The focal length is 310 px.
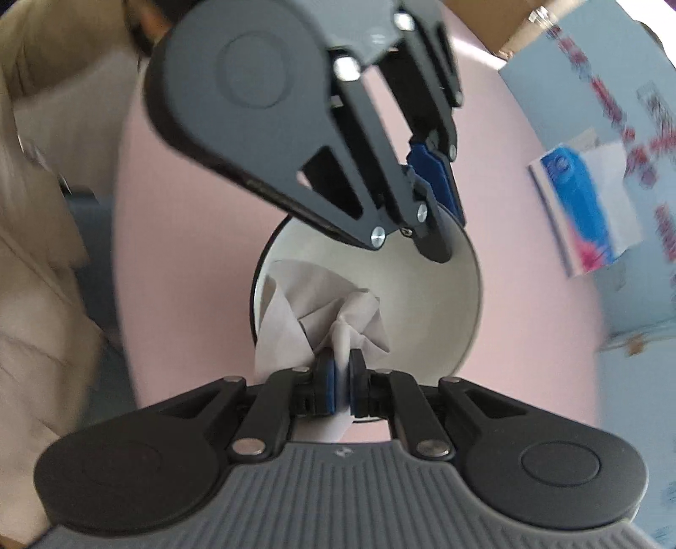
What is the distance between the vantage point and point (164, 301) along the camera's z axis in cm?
15.4

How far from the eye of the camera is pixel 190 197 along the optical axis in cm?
17.3

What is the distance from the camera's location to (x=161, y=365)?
0.476 feet

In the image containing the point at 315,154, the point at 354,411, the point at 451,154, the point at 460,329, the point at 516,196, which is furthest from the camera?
the point at 516,196

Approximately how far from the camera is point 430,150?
0.397 feet

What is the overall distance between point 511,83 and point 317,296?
1.695 feet

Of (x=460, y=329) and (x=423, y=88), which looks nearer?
(x=423, y=88)

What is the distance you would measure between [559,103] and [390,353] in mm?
470

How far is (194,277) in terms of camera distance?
0.539 feet

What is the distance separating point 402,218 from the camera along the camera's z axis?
0.110 meters

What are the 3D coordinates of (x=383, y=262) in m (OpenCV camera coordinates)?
(0.023, -0.009, 0.165)

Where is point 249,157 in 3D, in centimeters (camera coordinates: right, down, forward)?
(-2.0, -2.6, 6.2)

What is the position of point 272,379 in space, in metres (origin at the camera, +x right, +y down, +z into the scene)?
(-0.021, 0.031, 0.094)

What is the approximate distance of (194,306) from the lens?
0.527 ft

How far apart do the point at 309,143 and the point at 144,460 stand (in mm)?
79

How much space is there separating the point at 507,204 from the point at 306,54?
0.299 m

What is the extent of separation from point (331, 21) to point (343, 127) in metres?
0.033

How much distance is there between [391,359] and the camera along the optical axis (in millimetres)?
165

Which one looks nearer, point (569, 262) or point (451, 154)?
point (451, 154)

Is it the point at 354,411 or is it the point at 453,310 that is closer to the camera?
the point at 354,411

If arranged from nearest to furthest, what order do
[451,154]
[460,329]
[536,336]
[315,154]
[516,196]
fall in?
[315,154]
[451,154]
[460,329]
[536,336]
[516,196]

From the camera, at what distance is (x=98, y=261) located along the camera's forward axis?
0.309 metres

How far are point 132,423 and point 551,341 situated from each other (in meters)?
0.350
